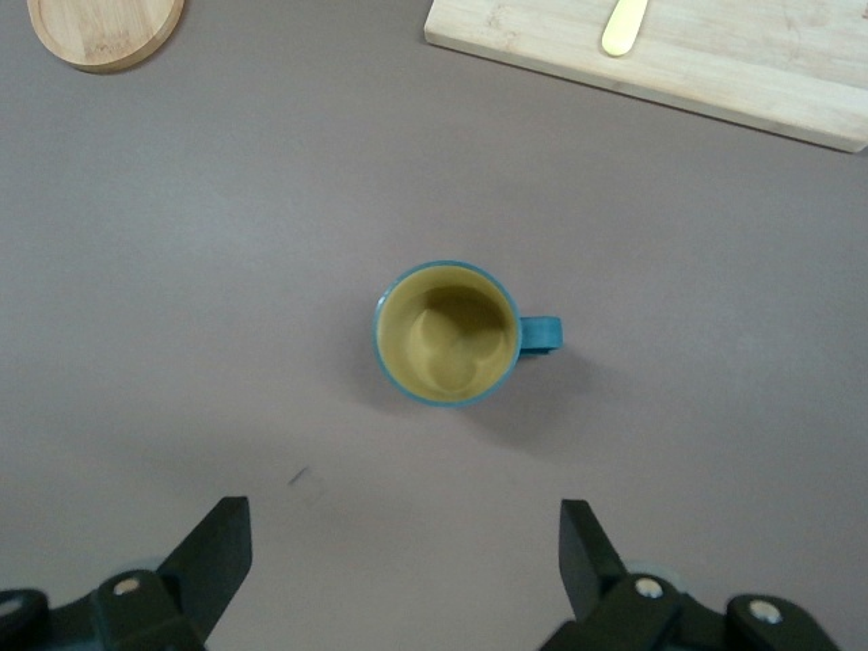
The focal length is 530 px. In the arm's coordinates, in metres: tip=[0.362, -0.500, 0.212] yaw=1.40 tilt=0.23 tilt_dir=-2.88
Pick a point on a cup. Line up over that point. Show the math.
Cup: pixel (450, 334)
Where the gripper would land: (455, 453)
Offset right in the image: about 0.003 m
Offset up in the image: about 0.080 m
Image right, in the arm's axes = (cos(yaw), sin(yaw)) = (cos(1.40), sin(1.40)) = (0.170, 0.985)
Image up, in the arm's axes = (-sin(yaw), cos(yaw)) = (-0.985, 0.170)
Move = offset right * image right + offset up * image up = 0.003 * (0.170, 0.985) + 0.080 * (-0.985, 0.170) = (-0.078, 0.017) m
Goal = tip + move = (0.362, -0.500) + (-0.078, 0.017) = (0.284, -0.483) m
Distance to move = sqrt((-0.078)^2 + 0.017^2) = 0.080 m
Lined up before moving (within 0.02 m)? 0.080 >= 0.02, so no
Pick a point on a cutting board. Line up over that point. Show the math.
Cutting board: pixel (705, 61)
Where the gripper would land: (455, 453)
Offset right in the image: about 0.189 m
Offset up in the image: about 0.276 m
Image right, in the arm's axes = (cos(yaw), sin(yaw)) = (cos(1.40), sin(1.40)) = (0.170, 0.985)
Image up, in the arm's axes = (-sin(yaw), cos(yaw)) = (-0.985, 0.170)
Move = offset right * image right + offset up * image up = 0.189 * (0.170, 0.985) + 0.276 * (-0.985, 0.170) = (-0.240, 0.233) m
Goal = tip + move = (0.362, -0.500) + (-0.240, 0.233) = (0.122, -0.267) m
Distance to move = sqrt((-0.240)^2 + 0.233^2) = 0.334 m
Lined up before moving (within 0.02 m)? 0.334 >= 0.02, so no
